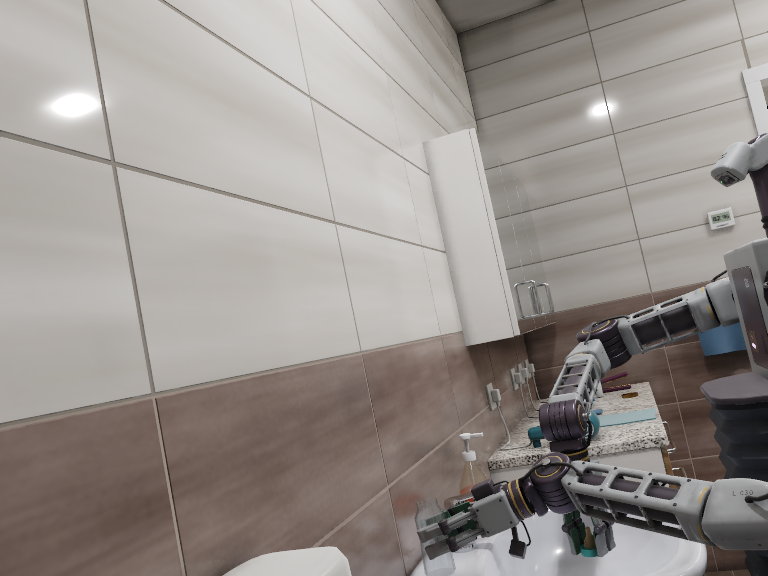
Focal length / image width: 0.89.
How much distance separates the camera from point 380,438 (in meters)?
1.28

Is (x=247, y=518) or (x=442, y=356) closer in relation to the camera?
(x=247, y=518)

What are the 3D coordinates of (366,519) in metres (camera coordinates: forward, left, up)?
(1.141, 0.029, -0.383)

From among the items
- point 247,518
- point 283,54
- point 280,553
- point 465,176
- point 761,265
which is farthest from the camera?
point 465,176

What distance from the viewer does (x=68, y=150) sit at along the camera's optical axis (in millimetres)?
676

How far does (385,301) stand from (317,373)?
1.379 feet

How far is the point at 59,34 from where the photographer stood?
2.292 feet

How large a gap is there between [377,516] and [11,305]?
2.564ft

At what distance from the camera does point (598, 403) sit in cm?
273.2

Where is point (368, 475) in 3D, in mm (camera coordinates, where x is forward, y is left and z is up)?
(1189, 27, -324)

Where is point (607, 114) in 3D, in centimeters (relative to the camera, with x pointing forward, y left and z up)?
(318.2, -103.3, 80.2)

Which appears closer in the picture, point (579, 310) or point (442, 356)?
point (442, 356)

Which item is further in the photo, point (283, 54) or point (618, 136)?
point (618, 136)

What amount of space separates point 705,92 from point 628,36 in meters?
0.43

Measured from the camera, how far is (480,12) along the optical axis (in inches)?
127.58

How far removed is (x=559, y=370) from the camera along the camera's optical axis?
3.23 metres

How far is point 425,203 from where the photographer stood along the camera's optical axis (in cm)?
202.1

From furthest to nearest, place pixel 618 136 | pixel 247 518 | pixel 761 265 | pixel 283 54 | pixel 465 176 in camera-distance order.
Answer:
pixel 618 136 > pixel 465 176 > pixel 283 54 > pixel 761 265 > pixel 247 518

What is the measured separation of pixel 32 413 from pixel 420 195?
1.52 m

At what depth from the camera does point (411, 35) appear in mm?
2369

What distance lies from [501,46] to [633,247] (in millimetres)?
1159

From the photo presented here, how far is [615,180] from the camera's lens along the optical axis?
3.17 metres

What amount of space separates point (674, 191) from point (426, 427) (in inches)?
82.07
